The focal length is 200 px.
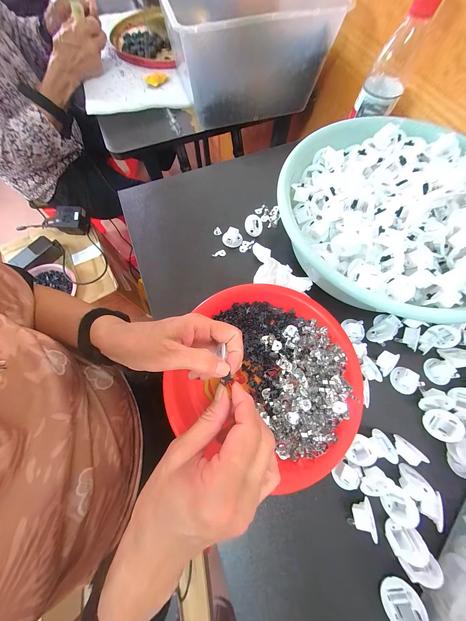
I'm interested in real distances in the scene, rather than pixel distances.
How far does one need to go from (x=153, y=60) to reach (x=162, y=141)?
229 mm

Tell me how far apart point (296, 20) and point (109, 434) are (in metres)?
0.661

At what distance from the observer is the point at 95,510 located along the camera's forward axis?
218 mm

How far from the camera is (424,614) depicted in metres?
0.178

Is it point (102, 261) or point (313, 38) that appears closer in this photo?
point (313, 38)

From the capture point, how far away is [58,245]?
2.028 feet

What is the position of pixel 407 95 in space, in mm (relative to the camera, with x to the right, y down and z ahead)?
(275, -339, 318)

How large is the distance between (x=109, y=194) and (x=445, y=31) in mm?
788

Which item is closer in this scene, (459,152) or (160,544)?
(160,544)

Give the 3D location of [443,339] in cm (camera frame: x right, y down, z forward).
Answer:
(28.3, 3.9, 27.1)

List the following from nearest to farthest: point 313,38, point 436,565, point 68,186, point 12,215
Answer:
1. point 436,565
2. point 313,38
3. point 68,186
4. point 12,215

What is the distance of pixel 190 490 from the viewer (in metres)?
0.127

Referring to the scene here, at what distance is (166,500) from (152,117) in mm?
626

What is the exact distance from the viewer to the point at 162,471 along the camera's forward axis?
14.5cm

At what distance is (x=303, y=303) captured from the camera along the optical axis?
0.278 meters

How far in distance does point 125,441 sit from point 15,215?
2.193 meters

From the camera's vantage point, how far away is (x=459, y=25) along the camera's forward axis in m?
0.263

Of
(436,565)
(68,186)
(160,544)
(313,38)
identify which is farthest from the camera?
(68,186)

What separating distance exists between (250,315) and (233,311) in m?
0.025

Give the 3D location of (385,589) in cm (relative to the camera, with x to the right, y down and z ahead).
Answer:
(14.8, 27.1, 19.6)

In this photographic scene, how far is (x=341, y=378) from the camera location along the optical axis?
0.241m

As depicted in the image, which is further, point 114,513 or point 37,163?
point 37,163

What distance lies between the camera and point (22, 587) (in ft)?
0.479
